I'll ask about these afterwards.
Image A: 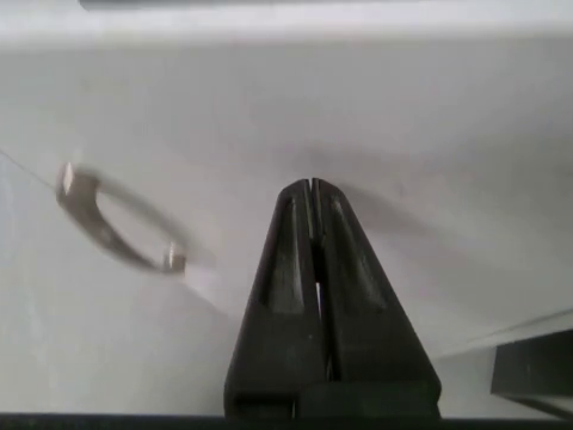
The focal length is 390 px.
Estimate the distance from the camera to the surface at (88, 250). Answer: 96.0cm
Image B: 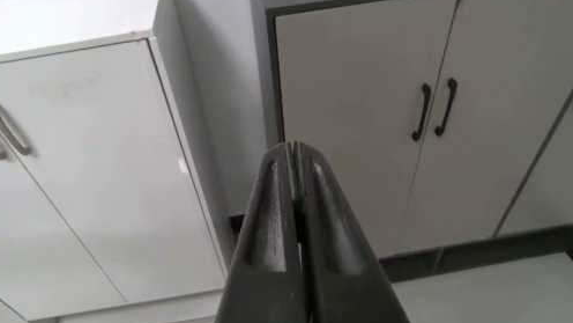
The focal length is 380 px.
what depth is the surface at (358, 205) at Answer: 86.0cm
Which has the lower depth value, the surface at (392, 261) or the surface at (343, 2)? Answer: the surface at (343, 2)
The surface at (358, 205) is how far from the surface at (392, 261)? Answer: 35.0cm
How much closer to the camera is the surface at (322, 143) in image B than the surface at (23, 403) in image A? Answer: 16.4cm
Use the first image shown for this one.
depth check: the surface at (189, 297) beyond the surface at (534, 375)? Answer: yes
